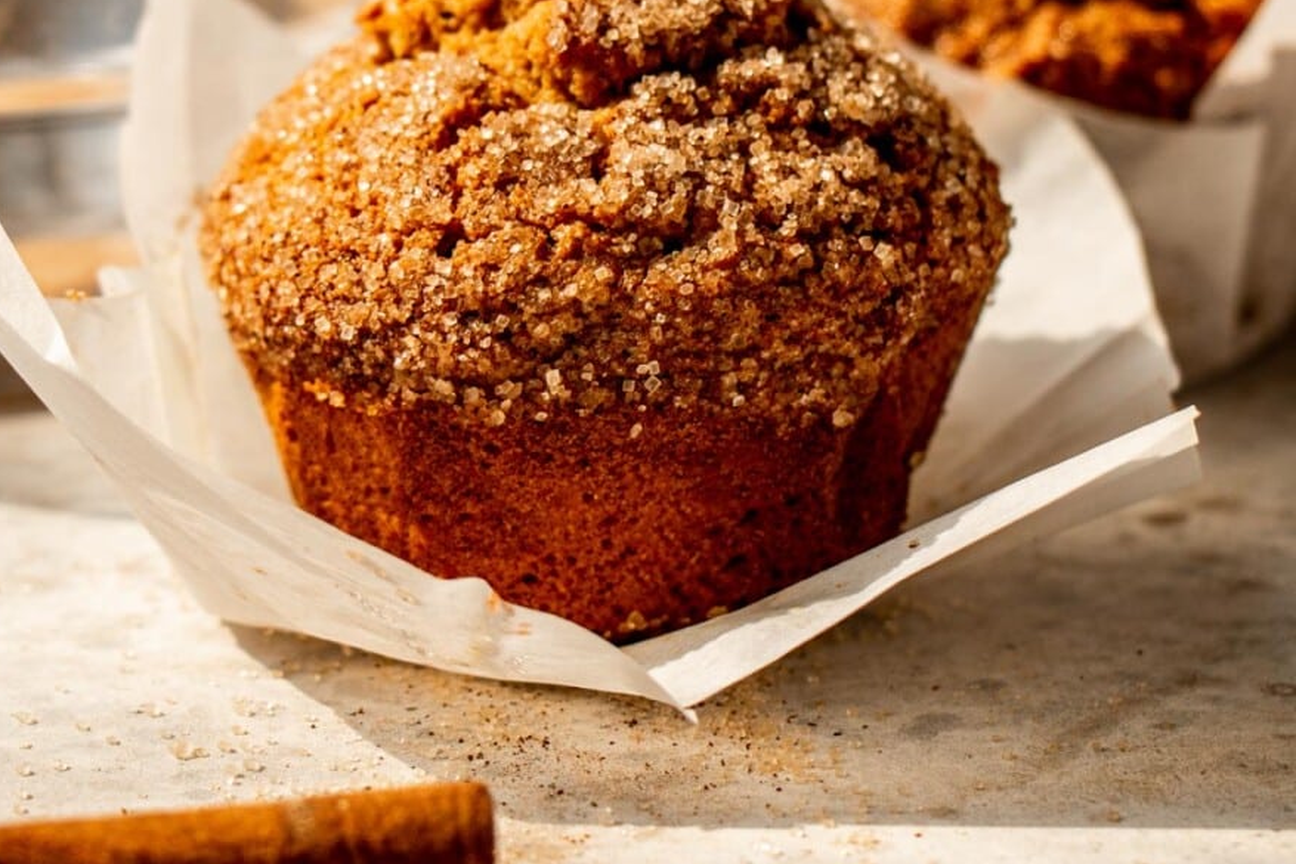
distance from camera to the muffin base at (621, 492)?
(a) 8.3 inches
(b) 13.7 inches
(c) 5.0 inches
(b) 13.7 inches
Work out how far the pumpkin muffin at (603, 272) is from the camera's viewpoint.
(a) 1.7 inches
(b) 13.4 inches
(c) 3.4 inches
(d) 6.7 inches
(b) 13.4 inches
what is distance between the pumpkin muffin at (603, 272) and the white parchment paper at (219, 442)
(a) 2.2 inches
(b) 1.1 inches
(a) 2.2 inches
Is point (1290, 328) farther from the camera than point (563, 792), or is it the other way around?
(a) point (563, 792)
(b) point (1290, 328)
(b) point (1290, 328)
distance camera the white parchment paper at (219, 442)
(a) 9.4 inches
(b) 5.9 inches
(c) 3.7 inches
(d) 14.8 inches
(d) 14.8 inches
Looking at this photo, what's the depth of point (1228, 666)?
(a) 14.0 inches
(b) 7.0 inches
(a) 14.0 inches
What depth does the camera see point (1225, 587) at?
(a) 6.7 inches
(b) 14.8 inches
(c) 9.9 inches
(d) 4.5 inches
(b) 14.8 inches
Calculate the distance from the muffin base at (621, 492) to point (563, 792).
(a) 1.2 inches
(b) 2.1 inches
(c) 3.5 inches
(a) 1.2 inches
